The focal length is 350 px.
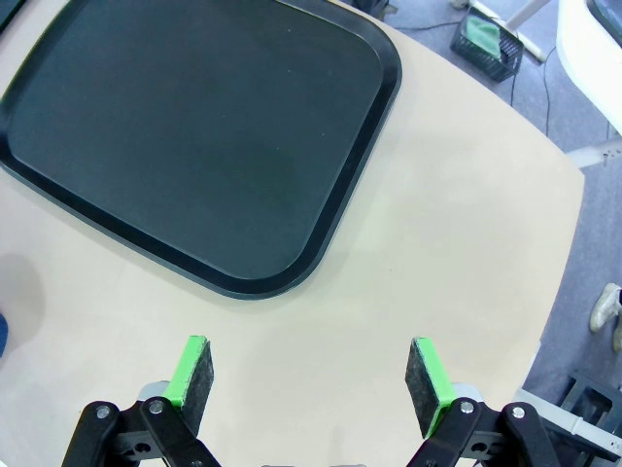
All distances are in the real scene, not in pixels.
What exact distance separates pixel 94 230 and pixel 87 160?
0.197 feet

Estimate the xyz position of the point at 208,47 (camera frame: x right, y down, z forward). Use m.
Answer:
(-0.090, -0.169, 0.264)

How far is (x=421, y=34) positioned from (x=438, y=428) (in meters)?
1.50

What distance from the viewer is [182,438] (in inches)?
3.11

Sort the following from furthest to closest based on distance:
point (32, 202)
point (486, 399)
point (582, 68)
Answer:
point (582, 68) > point (486, 399) > point (32, 202)

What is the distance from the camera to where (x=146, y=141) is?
0.26 metres

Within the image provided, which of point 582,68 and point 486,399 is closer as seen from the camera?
point 486,399

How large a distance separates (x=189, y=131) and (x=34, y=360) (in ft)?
0.83

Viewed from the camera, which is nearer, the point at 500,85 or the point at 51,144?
the point at 51,144

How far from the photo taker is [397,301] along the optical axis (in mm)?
282

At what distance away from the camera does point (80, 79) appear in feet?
0.81

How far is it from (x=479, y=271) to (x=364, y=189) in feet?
0.43

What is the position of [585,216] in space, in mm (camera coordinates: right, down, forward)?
(1259, -114, 1263)

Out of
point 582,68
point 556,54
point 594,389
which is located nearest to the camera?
point 582,68

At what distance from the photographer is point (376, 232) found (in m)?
0.28

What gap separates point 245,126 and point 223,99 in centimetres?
3.1

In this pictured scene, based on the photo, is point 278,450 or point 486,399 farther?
point 486,399

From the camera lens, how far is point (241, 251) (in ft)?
0.86

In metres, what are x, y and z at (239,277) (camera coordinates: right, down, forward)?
(-0.055, 0.028, 0.263)

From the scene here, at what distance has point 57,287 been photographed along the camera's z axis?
0.24 m

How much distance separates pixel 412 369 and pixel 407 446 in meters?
0.23

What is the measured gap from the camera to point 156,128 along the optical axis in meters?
0.26

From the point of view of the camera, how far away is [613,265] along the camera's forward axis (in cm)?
128.3
